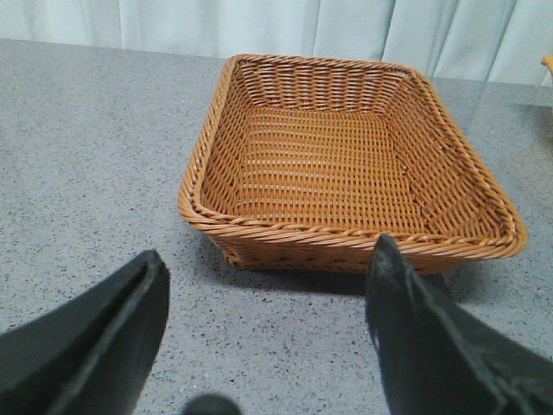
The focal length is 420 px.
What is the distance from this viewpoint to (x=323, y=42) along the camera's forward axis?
2.287 ft

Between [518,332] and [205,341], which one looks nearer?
[205,341]

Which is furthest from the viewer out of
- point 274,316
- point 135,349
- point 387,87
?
point 387,87

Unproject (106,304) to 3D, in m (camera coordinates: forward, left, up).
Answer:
(0.081, 0.032, -0.022)

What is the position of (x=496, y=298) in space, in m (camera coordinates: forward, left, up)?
(0.327, -0.168, -0.084)

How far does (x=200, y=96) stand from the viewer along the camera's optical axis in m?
0.582

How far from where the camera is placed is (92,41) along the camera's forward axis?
0.705 m

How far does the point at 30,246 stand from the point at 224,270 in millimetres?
150

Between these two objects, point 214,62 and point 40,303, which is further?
point 214,62

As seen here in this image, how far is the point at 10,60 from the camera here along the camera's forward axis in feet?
2.051

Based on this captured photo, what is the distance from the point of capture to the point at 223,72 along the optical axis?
48.2cm

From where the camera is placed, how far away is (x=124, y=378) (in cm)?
8.6

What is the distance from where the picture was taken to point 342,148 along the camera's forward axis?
47.4 cm

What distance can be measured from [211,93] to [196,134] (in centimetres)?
12.1

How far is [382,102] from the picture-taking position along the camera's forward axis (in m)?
0.546

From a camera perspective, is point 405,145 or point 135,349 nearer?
point 135,349

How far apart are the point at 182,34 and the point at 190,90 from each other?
0.154m

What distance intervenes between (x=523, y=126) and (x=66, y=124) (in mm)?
591

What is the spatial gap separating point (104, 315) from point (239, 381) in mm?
200

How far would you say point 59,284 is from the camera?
0.303m

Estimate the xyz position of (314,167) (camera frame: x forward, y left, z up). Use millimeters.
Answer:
(440, -38, 22)

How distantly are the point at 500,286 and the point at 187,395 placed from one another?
9.82 inches

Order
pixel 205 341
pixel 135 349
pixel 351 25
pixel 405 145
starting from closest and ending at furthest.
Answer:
pixel 135 349 → pixel 205 341 → pixel 405 145 → pixel 351 25
